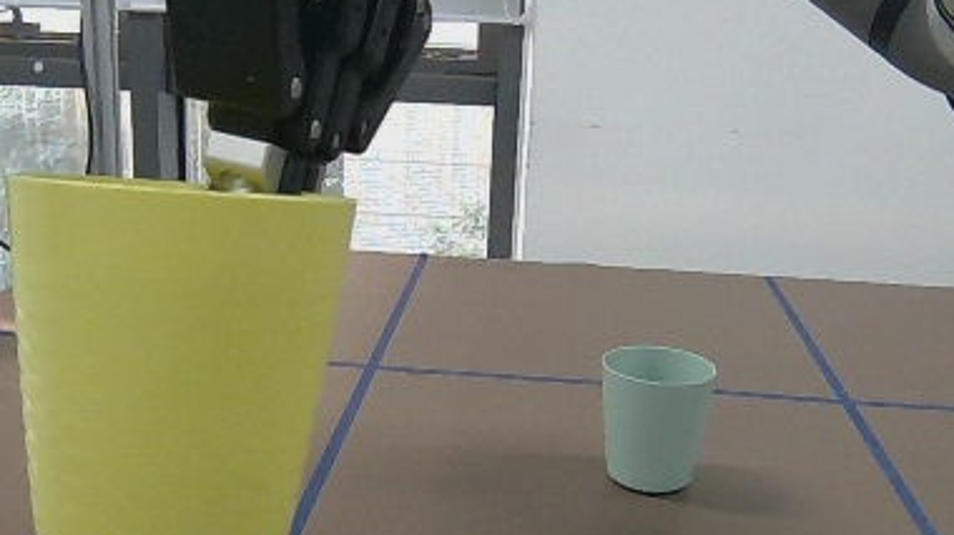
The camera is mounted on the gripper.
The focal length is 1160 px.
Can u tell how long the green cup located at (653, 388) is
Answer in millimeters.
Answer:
I'd put the green cup located at (653, 388) at 107 millimeters.
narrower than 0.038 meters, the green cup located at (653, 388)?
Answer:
No
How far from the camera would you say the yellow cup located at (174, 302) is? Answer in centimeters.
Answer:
Somewhere near 24.2 centimeters.
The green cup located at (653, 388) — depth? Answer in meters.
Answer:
It's roughly 0.761 meters from the lens.
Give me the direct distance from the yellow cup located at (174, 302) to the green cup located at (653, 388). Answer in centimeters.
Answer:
My estimate is 56.0 centimeters.
